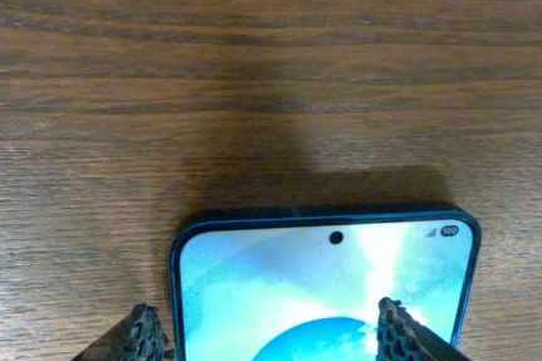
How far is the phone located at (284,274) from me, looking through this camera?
3.9 in.

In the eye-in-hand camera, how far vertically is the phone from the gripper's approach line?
Around 0.4 in up, I think.

